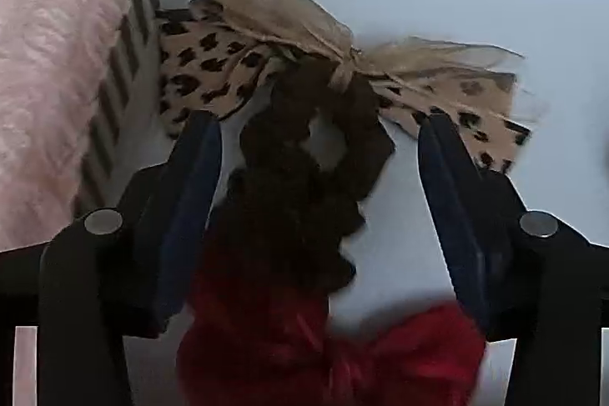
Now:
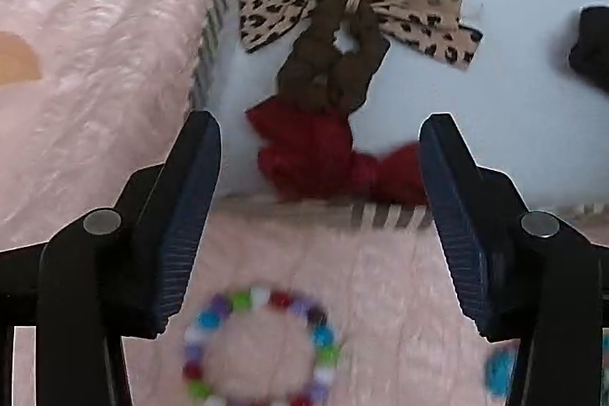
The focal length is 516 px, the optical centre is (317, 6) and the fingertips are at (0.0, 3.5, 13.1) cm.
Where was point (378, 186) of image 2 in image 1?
[364, 389]
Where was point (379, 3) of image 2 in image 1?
[384, 82]
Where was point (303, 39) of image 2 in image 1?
[256, 133]
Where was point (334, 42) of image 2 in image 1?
[305, 142]
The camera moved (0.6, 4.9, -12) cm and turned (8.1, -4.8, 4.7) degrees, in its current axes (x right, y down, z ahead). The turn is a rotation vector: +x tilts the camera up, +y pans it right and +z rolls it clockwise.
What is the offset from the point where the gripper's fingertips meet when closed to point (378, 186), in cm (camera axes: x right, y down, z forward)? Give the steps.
Same point in image 1: (364, 389)
Lens distortion: too large to triangulate
Depth ≈ 21.7 cm
Right of the camera ≈ 2.7 cm
Down from the camera ≈ 8.0 cm
Offset = (right, down, depth) - fingertips = (2.7, 8.0, 21.7) - (0.0, 3.5, 13.1) = (2.7, 4.5, 8.6) cm
Between the fingers? no
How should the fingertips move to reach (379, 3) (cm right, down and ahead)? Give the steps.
Same point in image 1: (384, 82)
Lens distortion: small
With the camera's turn undone = (384, 82) rotated by (-8.1, 4.8, -4.7) degrees = (441, 152)
Shift in y = 152 - 3 = 149 px
Pixels from centre = 152 - 6 = 146 px
Depth = (focal length · move down - pixels from centre · move ahead) / shift = (516 · 4.9 - 146 · (-12)) / 149 = (2528.4 - (-1752)) / 149 = 4280.4 / 149 = 28.7 cm
Right of the camera = (x - centre x) · depth / focal length = (379 - 317) · 28.7 / 516 = 3.4 cm
Down from the camera = (y - centre y) · depth / focal length = (3 - 6) · 28.7 / 516 = -0.2 cm
Offset = (right, down, depth) - fingertips = (3.4, -0.2, 28.7) - (0.0, 3.5, 13.1) = (3.4, -3.7, 15.6) cm
Between the fingers? no
